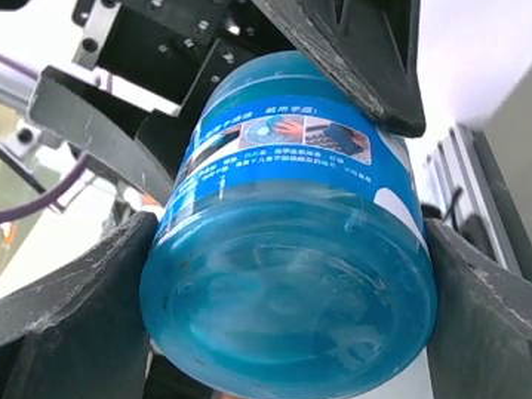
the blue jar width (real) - 2.3 inches.
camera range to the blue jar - 4.5 inches.
